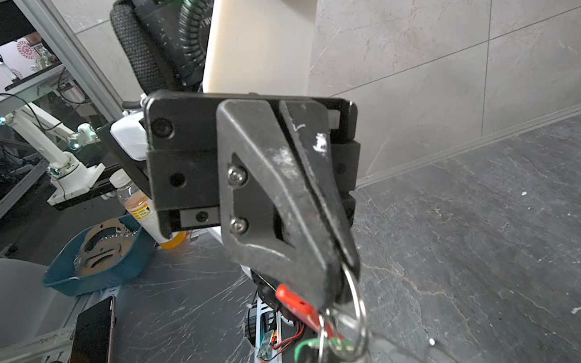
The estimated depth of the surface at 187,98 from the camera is 12.2cm.
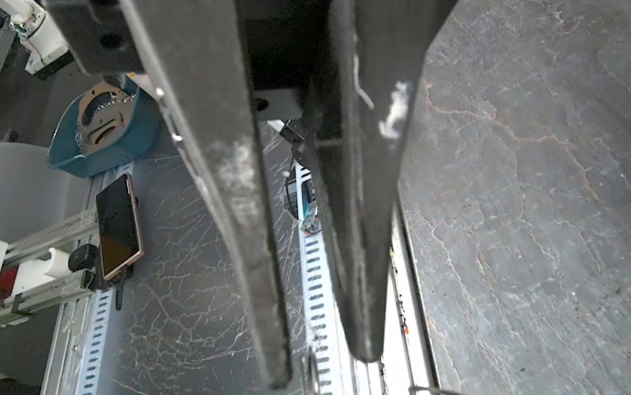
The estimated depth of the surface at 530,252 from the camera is 39.1cm.
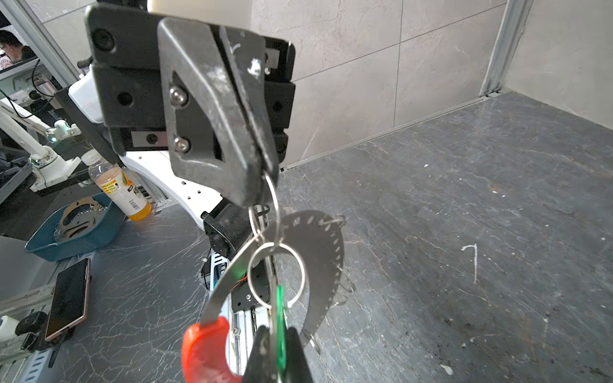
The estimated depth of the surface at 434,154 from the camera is 60.1cm.
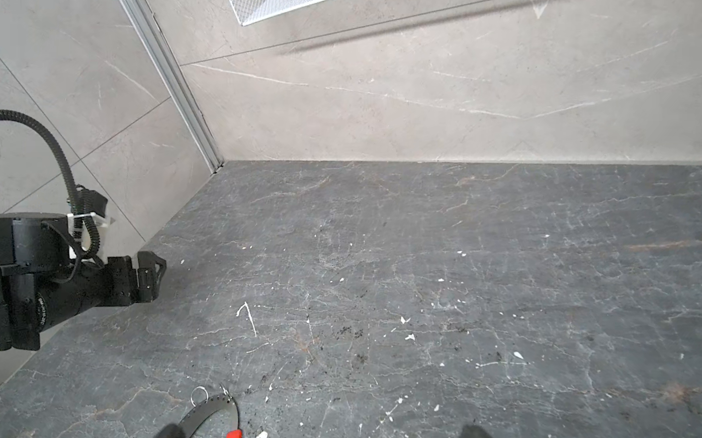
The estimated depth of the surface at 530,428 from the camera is 30.8cm.
